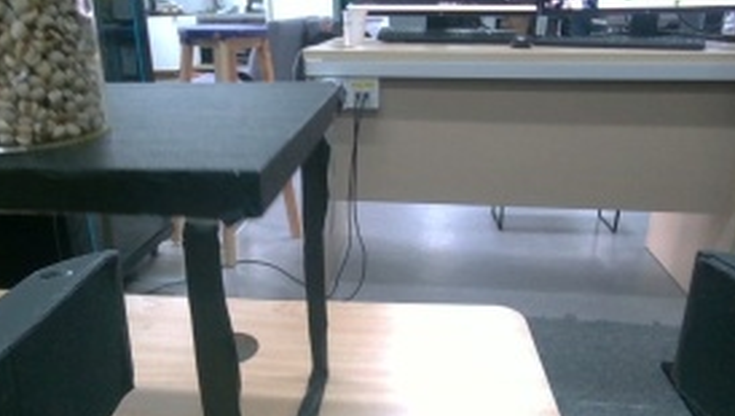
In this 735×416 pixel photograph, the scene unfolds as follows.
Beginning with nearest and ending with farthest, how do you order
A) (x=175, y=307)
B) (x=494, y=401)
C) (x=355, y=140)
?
(x=494, y=401) → (x=175, y=307) → (x=355, y=140)

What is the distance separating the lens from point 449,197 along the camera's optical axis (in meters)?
1.603

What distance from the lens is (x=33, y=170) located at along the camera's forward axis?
0.170 metres

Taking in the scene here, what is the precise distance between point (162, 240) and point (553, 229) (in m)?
1.501

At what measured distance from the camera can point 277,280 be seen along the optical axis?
1918mm

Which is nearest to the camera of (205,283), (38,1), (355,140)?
(205,283)

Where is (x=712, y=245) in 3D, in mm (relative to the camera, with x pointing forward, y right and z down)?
(1637, 957, 106)

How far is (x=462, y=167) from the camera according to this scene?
5.162 feet

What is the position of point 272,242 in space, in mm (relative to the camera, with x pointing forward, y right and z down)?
(2231, -365, 135)

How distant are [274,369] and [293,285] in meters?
1.494

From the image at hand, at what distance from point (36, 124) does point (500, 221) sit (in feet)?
7.632

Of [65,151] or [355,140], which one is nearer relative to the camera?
[65,151]

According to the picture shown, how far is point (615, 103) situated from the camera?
147.3 centimetres

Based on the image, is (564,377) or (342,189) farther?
(342,189)

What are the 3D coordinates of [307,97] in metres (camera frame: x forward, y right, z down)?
(0.289, -0.030, -0.054)

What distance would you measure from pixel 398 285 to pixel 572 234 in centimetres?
80.2

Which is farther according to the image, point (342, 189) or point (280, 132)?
point (342, 189)

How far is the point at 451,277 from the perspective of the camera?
1.940 metres

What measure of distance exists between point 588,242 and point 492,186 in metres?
0.820

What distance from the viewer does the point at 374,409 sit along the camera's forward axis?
37.3 cm

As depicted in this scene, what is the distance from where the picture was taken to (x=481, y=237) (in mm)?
2257

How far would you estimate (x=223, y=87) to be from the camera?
1.084ft

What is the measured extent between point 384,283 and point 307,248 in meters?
1.572
